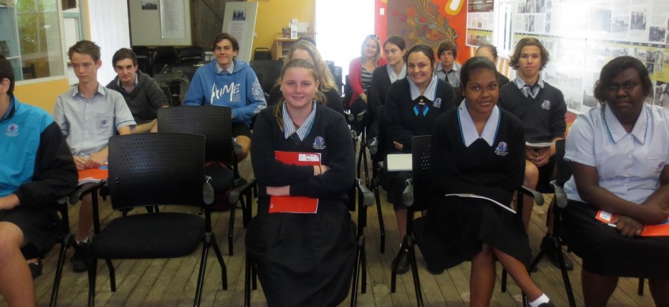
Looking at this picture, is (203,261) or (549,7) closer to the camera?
(203,261)

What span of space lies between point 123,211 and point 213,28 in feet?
29.6

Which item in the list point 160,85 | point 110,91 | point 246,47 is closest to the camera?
point 110,91

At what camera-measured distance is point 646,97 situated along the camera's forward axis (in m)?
2.65

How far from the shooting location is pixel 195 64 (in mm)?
10078

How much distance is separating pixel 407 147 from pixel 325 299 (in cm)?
152

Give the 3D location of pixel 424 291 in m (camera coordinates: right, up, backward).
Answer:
(0.49, -0.76, -3.13)

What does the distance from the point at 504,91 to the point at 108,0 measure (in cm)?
608

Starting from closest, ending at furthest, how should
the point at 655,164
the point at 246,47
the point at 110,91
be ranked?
1. the point at 655,164
2. the point at 110,91
3. the point at 246,47

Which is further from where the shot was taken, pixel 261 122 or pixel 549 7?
pixel 549 7

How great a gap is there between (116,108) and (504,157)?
7.90 ft

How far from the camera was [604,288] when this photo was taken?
2.57 m

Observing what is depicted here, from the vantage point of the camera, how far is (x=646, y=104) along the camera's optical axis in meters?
2.70

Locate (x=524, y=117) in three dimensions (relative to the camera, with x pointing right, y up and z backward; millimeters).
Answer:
(1236, 233, -3705)

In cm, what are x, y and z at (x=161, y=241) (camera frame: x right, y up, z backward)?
(-79, -40, -260)

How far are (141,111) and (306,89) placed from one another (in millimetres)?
2008

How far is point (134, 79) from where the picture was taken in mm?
4270

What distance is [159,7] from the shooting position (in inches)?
419

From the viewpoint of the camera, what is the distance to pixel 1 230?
2.45m

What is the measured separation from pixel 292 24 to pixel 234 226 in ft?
28.3

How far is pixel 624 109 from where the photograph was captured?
101 inches

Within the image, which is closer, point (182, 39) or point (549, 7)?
point (549, 7)

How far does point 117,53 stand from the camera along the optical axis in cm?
421
